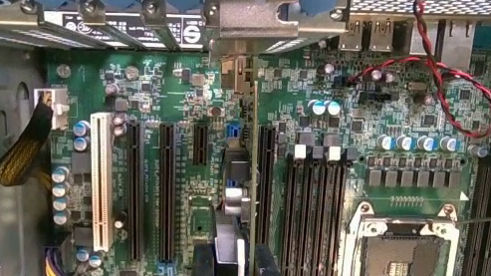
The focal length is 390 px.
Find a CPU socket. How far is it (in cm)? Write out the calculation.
Position in the image: (400, 263)
Endpoints: (342, 248), (455, 261)
Size in the image = √((455 - 342)² + (261 - 248)²) = 114 px
Physical size ≈ 7.9 cm
Distance from the camera = focal length × physical size / size in the image = 390 × 7.9 / 114 = 27.0 cm
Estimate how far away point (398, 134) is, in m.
0.248
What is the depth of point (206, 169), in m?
0.252
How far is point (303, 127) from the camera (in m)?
0.246
